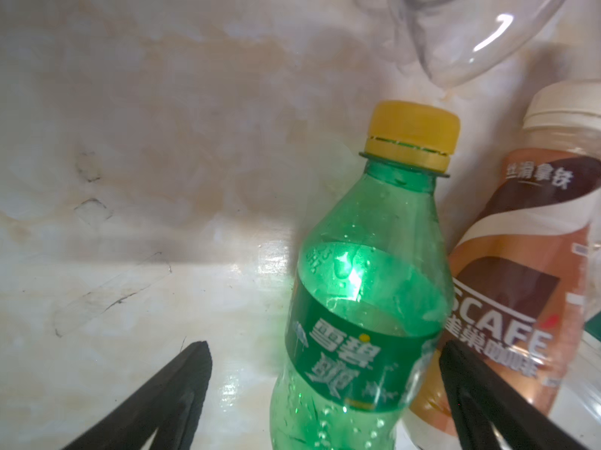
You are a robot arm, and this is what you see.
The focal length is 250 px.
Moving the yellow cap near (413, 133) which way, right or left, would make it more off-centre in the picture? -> right
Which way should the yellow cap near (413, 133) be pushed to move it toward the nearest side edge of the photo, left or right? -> right
